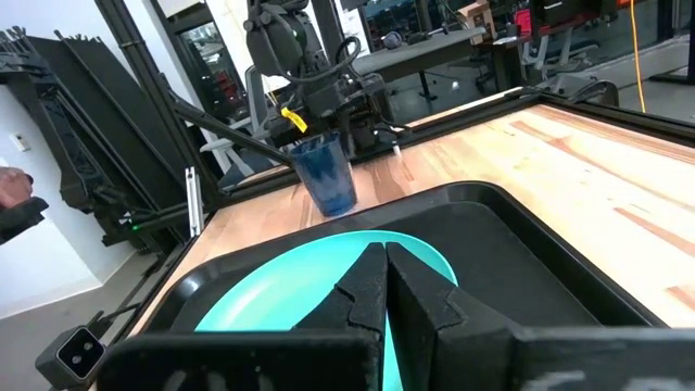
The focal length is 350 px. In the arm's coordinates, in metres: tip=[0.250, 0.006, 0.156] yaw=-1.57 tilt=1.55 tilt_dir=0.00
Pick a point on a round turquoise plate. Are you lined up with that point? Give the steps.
Round turquoise plate: pixel (272, 288)
Where the gripper would land if lowered straight down: below the picture
Offset right in the picture ~ -0.152 m
Offset up in the picture ~ 0.232 m
Picture right, in the arm's axes = (cos(yaw), sin(yaw)) = (cos(-1.57), sin(-1.57)) = (0.001, -1.000)
Picture up, in the arm's axes = (-sin(yaw), cos(yaw)) = (1.000, 0.001)
Move = offset right * picture right + offset up * picture up = -0.152 * (0.001, -1.000) + 0.232 * (1.000, 0.001) = (0.232, 0.152) m
Goal = tip + move = (0.250, 0.006) + (0.232, 0.152) = (0.482, 0.158) m
Length of the move = sqrt(0.232**2 + 0.152**2) = 0.277 m
Lined up (within 0.02 m)? 0.277 >= 0.02, so no
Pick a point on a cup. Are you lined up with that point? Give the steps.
Cup: pixel (325, 173)
Where the gripper would land if lowered straight down: below the picture
Offset right in the picture ~ -0.078 m
Offset up in the picture ~ 0.391 m
Picture right, in the arm's axes = (cos(yaw), sin(yaw)) = (cos(-1.57), sin(-1.57)) = (0.001, -1.000)
Picture up, in the arm's axes = (-sin(yaw), cos(yaw)) = (1.000, 0.001)
Move = offset right * picture right + offset up * picture up = -0.078 * (0.001, -1.000) + 0.391 * (1.000, 0.001) = (0.391, 0.078) m
Goal = tip + move = (0.250, 0.006) + (0.391, 0.078) = (0.641, 0.084) m
Length of the move = sqrt(0.391**2 + 0.078**2) = 0.399 m
Lined up (within 0.02 m)? 0.399 >= 0.02, so no
